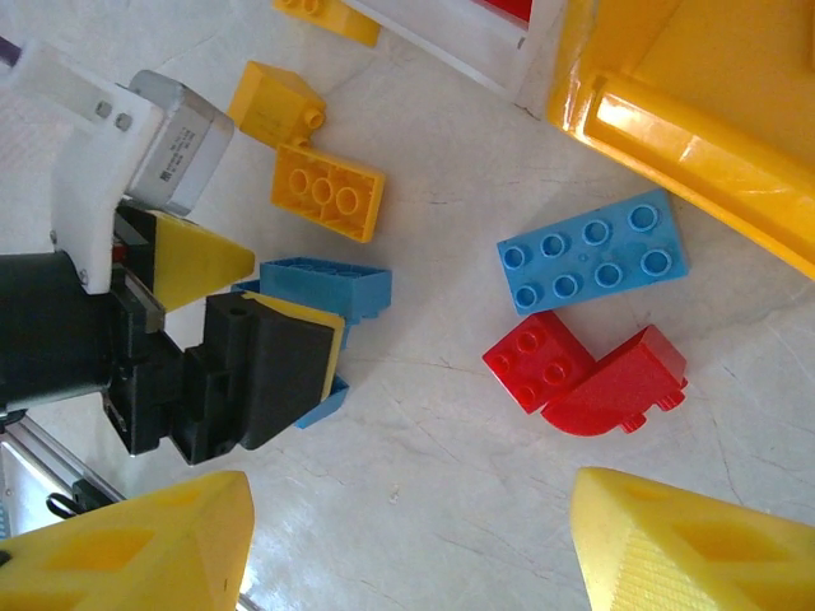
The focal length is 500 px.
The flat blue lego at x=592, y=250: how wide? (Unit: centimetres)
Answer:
Around 3.1 cm
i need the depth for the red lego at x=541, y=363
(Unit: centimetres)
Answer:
Around 20.2 cm
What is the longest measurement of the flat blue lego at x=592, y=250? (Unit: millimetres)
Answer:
Around 64 mm
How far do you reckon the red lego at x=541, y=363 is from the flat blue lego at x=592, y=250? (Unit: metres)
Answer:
Around 0.049 m
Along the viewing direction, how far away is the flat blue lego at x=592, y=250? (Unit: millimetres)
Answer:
Around 185 mm
